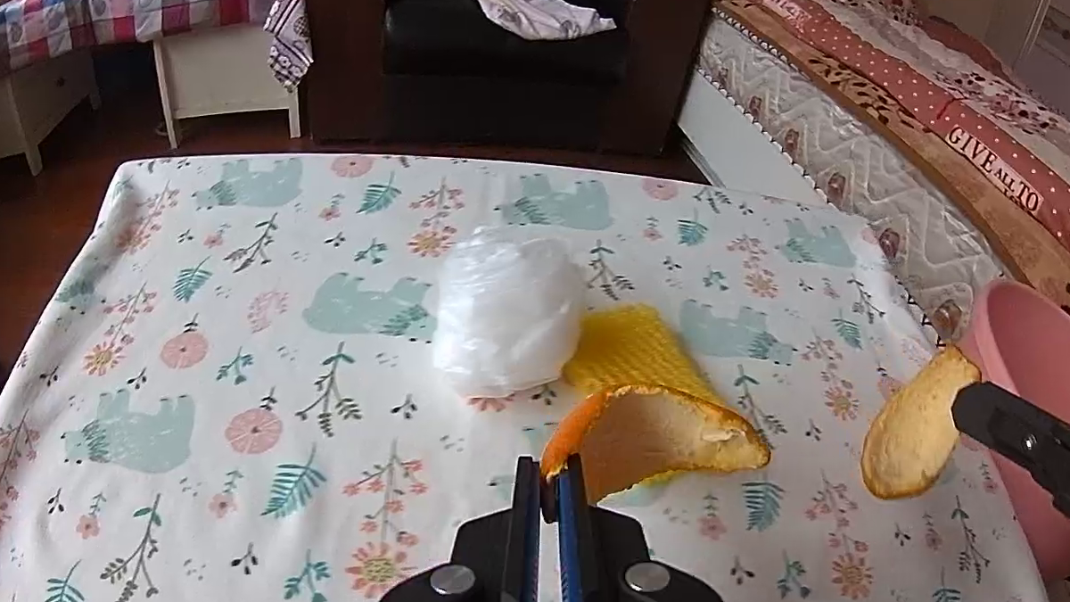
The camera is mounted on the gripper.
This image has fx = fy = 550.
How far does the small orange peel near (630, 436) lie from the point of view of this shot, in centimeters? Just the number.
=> 14.1
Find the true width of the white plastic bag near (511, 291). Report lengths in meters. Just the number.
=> 0.052
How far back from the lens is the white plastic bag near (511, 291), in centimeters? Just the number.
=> 19.3
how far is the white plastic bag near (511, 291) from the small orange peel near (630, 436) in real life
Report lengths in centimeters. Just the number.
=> 7.5
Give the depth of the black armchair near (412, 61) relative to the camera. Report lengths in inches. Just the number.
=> 41.8
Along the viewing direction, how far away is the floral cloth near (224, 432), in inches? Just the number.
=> 7.2
